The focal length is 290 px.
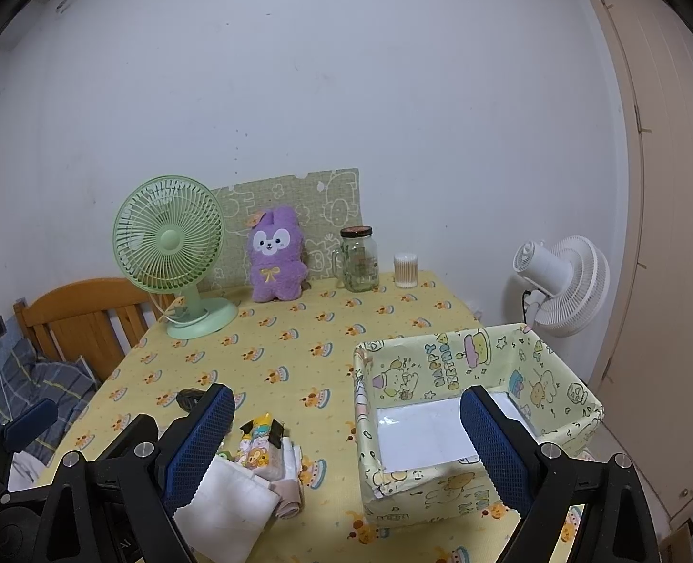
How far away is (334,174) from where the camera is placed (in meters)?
0.689

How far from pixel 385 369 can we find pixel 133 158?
0.835 metres

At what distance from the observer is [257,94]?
1.973 ft

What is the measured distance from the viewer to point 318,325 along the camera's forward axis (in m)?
0.534

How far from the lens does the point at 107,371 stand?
772 millimetres

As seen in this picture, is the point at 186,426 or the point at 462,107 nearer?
the point at 186,426

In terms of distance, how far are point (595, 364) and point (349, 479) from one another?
4.471 ft

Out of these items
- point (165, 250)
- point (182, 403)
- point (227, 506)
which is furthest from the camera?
point (165, 250)

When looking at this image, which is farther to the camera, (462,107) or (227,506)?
(462,107)

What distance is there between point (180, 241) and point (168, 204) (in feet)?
0.235

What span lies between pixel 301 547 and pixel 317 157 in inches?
28.65

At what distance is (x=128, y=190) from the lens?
635 millimetres

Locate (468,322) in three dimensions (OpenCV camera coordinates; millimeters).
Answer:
(217, 71, 489)

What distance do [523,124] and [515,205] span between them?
0.256m

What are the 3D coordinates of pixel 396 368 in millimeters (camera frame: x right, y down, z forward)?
(51, 88, 287)

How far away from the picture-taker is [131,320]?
2.398 feet

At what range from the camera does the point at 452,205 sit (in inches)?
28.81

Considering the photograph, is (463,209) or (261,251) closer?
(261,251)

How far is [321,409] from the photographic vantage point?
0.332 m

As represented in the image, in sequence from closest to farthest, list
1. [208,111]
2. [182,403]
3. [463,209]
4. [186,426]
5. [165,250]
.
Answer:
[186,426] → [182,403] → [165,250] → [208,111] → [463,209]

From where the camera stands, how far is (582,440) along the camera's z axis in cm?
14.7

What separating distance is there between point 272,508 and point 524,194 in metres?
0.919

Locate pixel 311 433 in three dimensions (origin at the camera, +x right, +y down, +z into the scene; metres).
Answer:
(-0.040, 0.168, 0.296)
